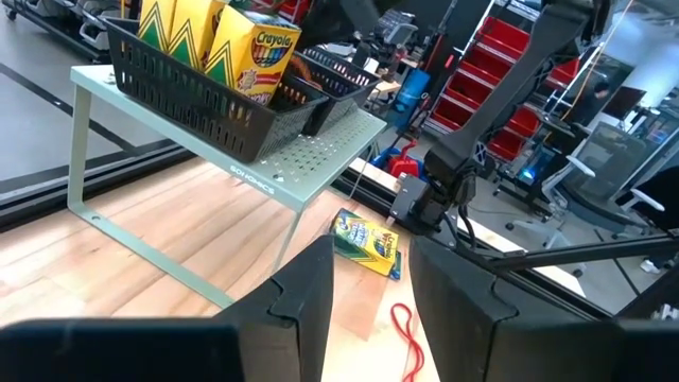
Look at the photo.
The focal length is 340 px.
axial distance tip to the yellow crayon box at pixel (156,16): 19.6cm
wrist-cam gripper alignment to the yellow crayon box at pixel (156,16): 15.4cm to the left; 9.5cm up
